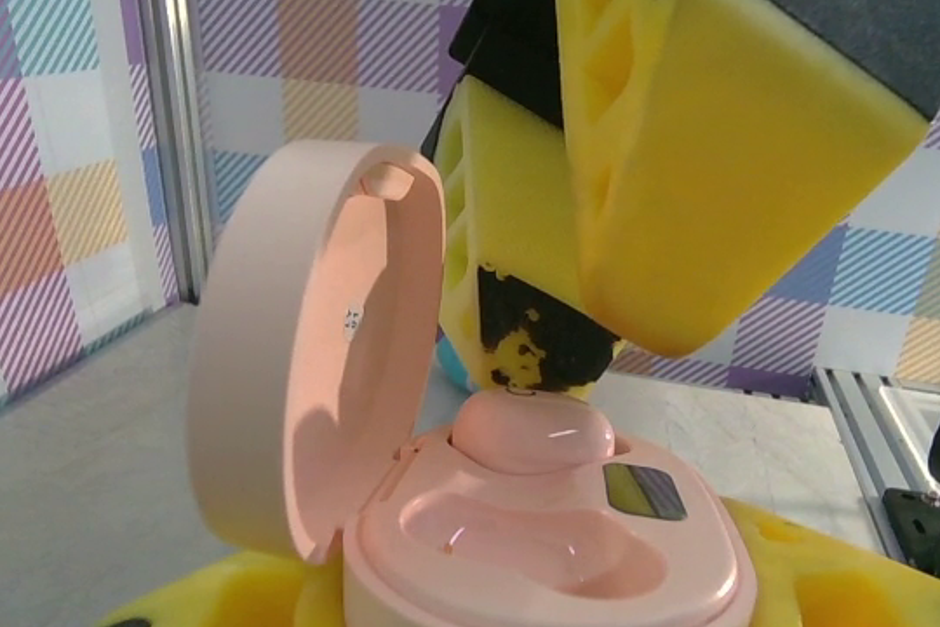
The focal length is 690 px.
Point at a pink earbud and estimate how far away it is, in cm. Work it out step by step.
Pixel: (516, 432)
Edges: (451, 432), (613, 432)
Apparent size = 613 − 451 = 162 px
Actual size ≈ 2.0 cm
Depth = focal length × actual size ÷ apparent size = 690 × 2.0 ÷ 162 = 8.5 cm
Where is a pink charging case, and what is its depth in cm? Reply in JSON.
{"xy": [537, 554], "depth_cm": 6.5}
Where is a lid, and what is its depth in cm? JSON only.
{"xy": [300, 338], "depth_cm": 5.6}
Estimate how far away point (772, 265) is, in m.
0.07
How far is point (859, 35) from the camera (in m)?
0.07
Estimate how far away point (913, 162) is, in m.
0.67
